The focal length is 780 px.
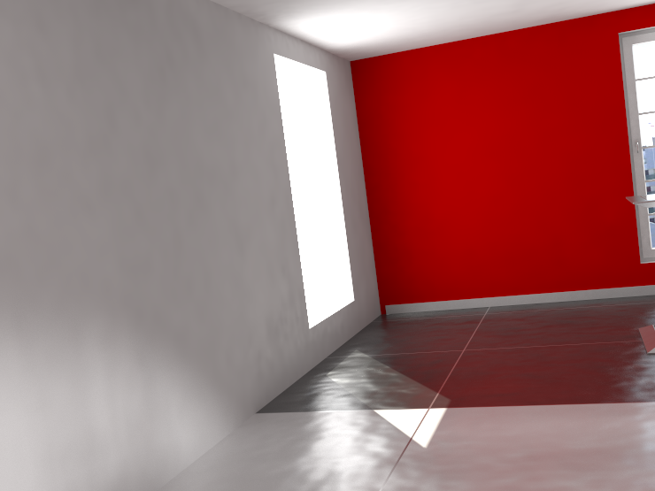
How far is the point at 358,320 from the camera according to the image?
7.34 m

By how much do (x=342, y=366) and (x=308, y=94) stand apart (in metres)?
2.64

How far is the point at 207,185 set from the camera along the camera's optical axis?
15.1ft

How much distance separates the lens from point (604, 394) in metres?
4.45

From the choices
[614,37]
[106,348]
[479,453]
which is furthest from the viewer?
[614,37]

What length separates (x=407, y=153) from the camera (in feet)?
25.9

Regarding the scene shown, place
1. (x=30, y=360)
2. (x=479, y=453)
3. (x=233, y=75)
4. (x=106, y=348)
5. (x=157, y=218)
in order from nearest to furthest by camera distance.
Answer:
(x=30, y=360)
(x=106, y=348)
(x=479, y=453)
(x=157, y=218)
(x=233, y=75)

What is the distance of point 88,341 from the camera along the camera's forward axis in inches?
132

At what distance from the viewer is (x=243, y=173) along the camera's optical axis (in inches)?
202

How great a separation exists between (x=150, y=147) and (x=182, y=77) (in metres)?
0.62

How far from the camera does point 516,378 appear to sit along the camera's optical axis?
5.01 m

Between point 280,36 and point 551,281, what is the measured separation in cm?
354

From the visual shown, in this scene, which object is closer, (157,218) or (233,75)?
(157,218)

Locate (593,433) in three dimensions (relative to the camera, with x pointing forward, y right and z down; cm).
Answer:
(383, 128, 91)

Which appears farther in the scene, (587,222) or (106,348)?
(587,222)

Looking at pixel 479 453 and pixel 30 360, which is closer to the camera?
pixel 30 360

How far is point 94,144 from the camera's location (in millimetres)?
3539

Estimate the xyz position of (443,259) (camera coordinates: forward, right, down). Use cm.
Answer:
(789, 116, 14)

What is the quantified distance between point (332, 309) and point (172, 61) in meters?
3.14

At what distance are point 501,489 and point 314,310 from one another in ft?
12.3

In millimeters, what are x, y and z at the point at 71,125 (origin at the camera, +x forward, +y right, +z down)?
(3387, -1117, -525)

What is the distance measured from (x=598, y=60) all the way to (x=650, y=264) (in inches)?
75.9

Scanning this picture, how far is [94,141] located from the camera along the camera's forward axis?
3.54 metres
